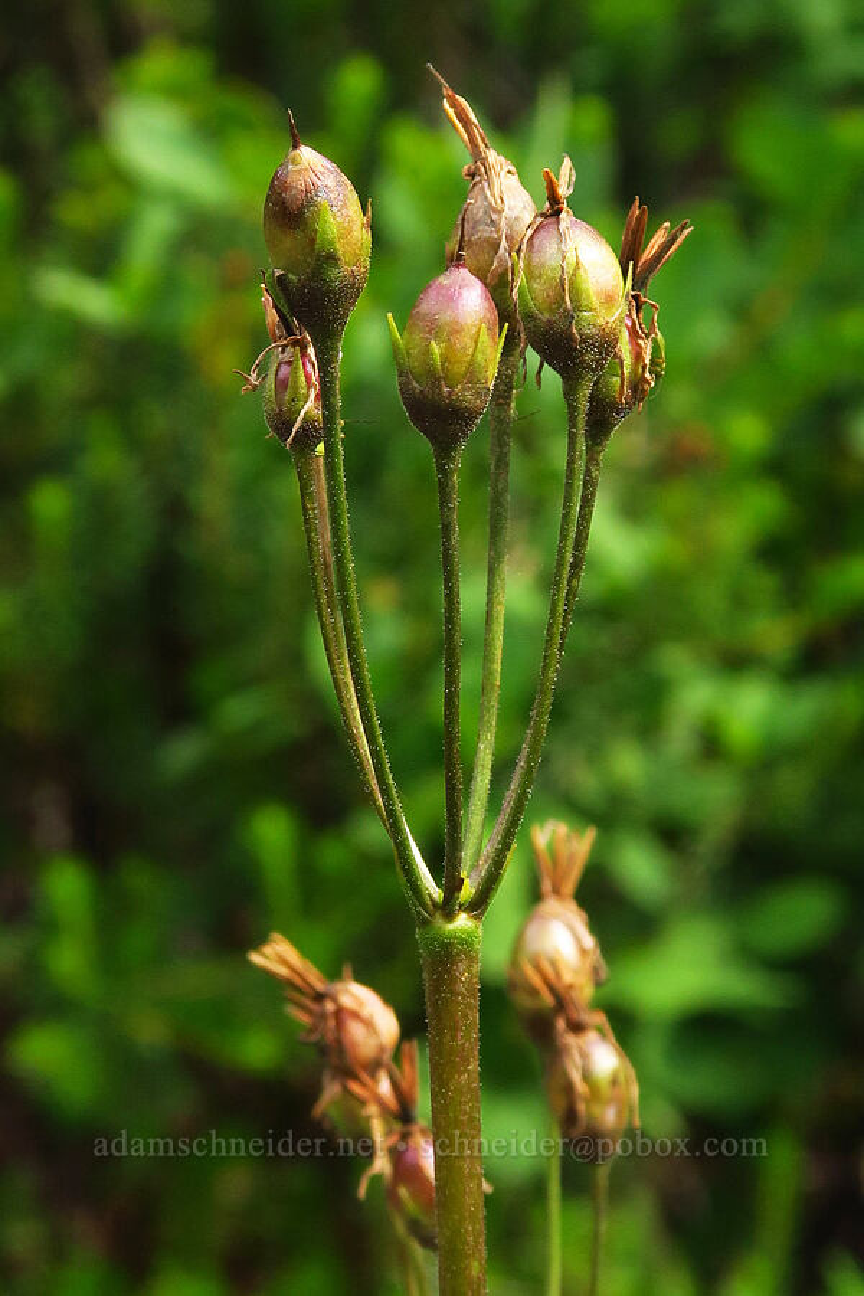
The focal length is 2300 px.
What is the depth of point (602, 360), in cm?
12.2
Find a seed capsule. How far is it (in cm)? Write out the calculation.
Pixel: (488, 209)
Opposite edges: (431, 68), (511, 324)
Apparent span = sqrt((511 - 431)**2 + (324 - 68)**2) = 268 px
Actual span ~ 1.5 cm
Distance from the camera = focal length * actual span / apparent span = 2300 * 1.5 / 268 = 12.9 cm
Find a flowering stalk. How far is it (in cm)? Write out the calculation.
Pixel: (354, 630)
Opposite edges: (320, 340), (419, 910)
Apparent span = sqrt((419 - 320)**2 + (910 - 340)**2) = 579 px
Actual span ~ 3.0 cm
Distance from the camera = focal length * actual span / apparent span = 2300 * 3.0 / 579 = 11.9 cm
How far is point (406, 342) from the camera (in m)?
0.12
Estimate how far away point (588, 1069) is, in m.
0.14
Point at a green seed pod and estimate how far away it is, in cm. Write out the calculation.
Pixel: (634, 333)
Opposite edges: (605, 439), (645, 209)
Apparent span = sqrt((645 - 605)**2 + (439 - 209)**2) = 233 px
Actual span ~ 1.3 cm
Distance from the camera = focal length * actual span / apparent span = 2300 * 1.3 / 233 = 12.8 cm
